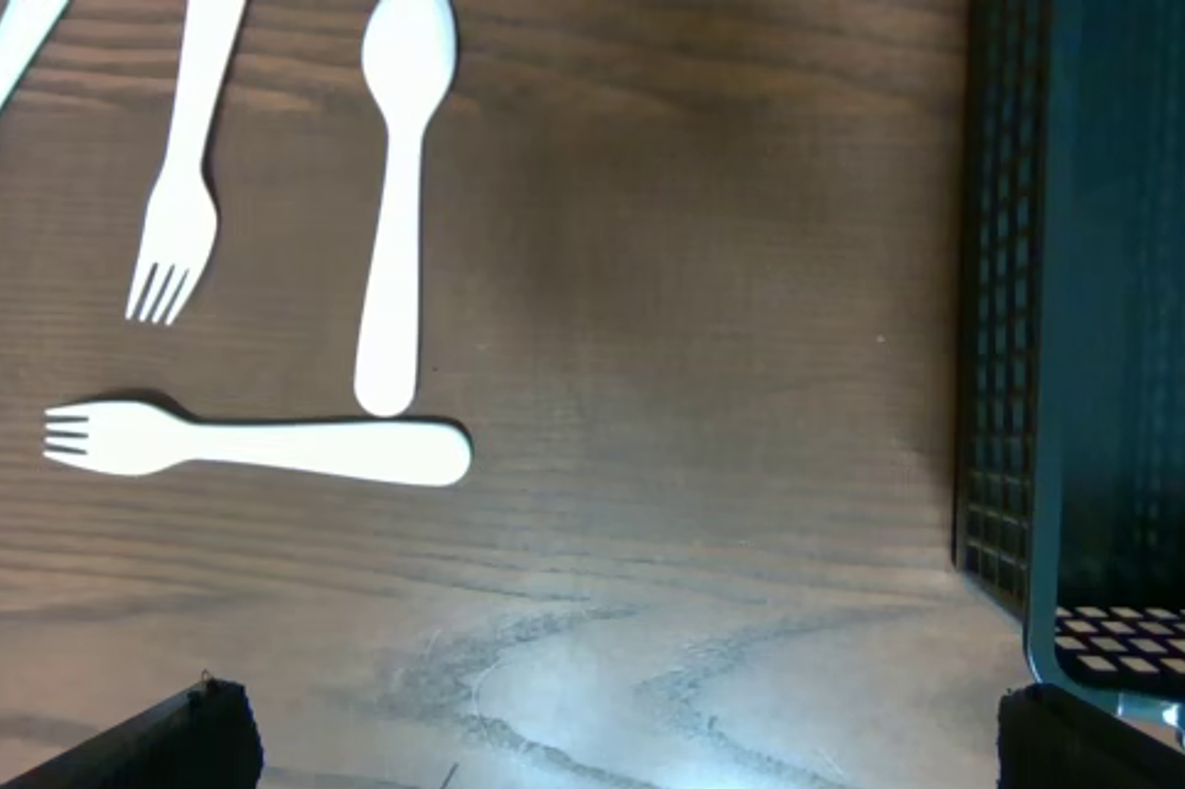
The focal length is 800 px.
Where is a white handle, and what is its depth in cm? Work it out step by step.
Location: (416, 453)
Edges: (192, 439), (469, 457)
Size in the image = √((469 − 192)² + (457 − 439)²) = 278 px
Actual size ≈ 10.4 cm
Depth = focal length × actual size ÷ size in the image = 800 × 10.4 ÷ 278 = 29.9 cm
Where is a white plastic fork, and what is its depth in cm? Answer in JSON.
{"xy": [180, 210], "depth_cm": 29.3}
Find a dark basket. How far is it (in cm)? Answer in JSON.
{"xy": [1176, 505], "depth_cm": 29.1}
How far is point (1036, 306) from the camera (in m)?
0.220
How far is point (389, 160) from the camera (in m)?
0.293
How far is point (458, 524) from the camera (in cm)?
29.7
